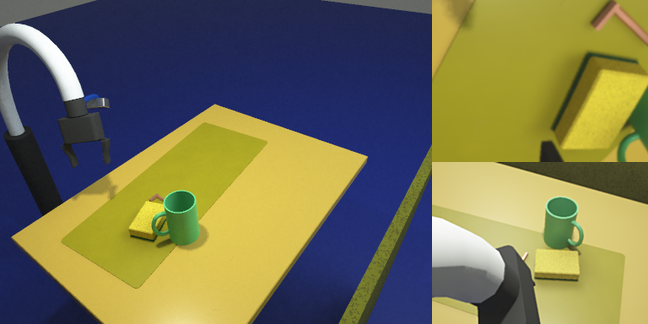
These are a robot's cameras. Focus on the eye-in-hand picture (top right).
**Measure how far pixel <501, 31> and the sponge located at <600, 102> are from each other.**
My estimate is 11.0 centimetres.

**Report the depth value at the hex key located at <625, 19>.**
I'd say 26.3 centimetres.

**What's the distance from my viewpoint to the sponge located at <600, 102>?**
Its depth is about 28.3 centimetres.

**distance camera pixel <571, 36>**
That's 26.7 centimetres.

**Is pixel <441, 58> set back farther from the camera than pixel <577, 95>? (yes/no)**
No.

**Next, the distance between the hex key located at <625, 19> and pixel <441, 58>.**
About 16.0 centimetres, straight-line.

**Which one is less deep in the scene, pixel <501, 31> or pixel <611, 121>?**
That would be pixel <501, 31>.

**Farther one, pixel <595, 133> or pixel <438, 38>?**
I think pixel <595, 133>.

